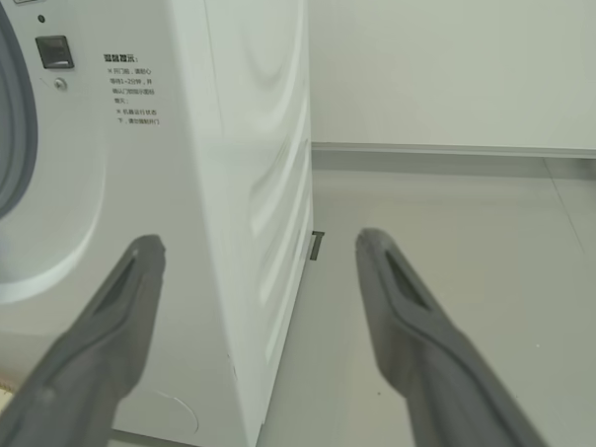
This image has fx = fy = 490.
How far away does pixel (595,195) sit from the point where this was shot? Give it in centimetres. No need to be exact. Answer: Around 86 cm
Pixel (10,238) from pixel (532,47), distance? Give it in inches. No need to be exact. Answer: Around 30 in
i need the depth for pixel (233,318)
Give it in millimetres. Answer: Around 406 mm
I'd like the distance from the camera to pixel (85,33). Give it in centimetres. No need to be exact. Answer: Around 26 cm
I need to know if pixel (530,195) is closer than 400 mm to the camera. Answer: No
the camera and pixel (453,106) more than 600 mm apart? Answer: Yes
